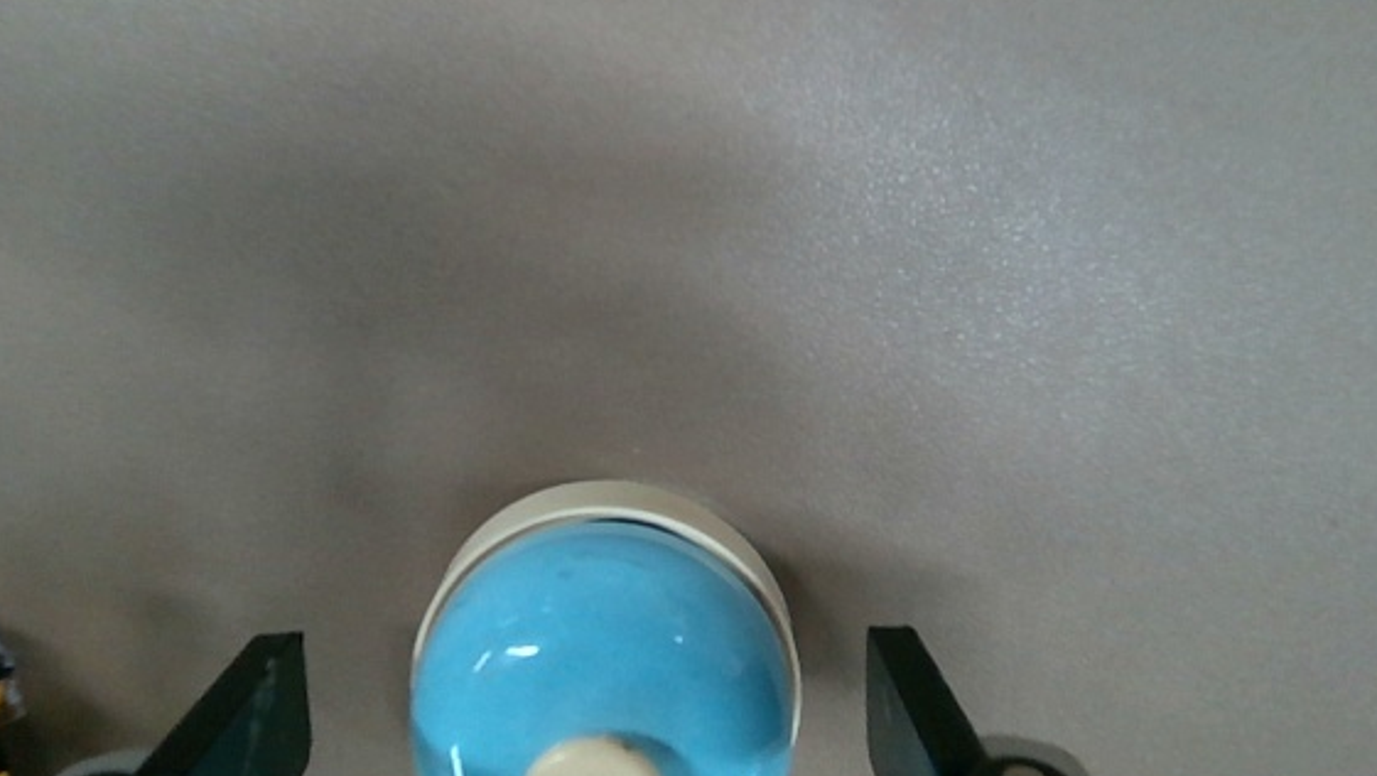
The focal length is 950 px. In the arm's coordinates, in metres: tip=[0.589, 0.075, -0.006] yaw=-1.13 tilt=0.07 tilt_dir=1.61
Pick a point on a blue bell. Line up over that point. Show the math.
Blue bell: pixel (597, 627)
Where the gripper would land: (585, 646)
Gap right in the picture ≈ 0.006 m
Gap up in the picture ≈ 0.017 m
Picture right, in the arm's axes = (cos(yaw), sin(yaw)) = (cos(-1.13), sin(-1.13)) = (0.427, -0.904)
Picture up, in the arm's axes = (-sin(yaw), cos(yaw)) = (0.904, 0.427)
Move = gap right * picture right + gap up * picture up = 0.006 * (0.427, -0.904) + 0.017 * (0.904, 0.427) = (0.018, 0.002) m
New position = tip + move = (0.589, 0.075) + (0.018, 0.002) = (0.607, 0.077) m
Distance to move = sqrt(0.018^2 + 0.002^2) = 0.018 m
Already lined up (within 0.02 m)? 0.018 < 0.02, so yes
